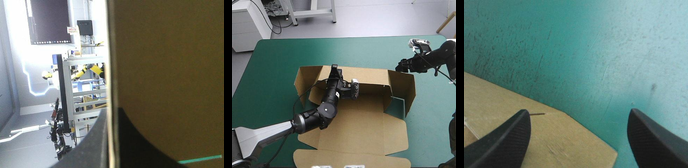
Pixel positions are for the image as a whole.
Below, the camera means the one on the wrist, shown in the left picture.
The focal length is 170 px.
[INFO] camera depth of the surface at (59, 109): 2.2 m
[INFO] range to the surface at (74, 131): 1.9 m
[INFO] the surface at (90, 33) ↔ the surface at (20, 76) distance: 2.5 m
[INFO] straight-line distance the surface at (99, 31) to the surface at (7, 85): 3.1 m
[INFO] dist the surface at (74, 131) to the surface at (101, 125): 2.0 m
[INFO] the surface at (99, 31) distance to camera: 4.7 m
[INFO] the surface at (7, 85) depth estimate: 5.0 m
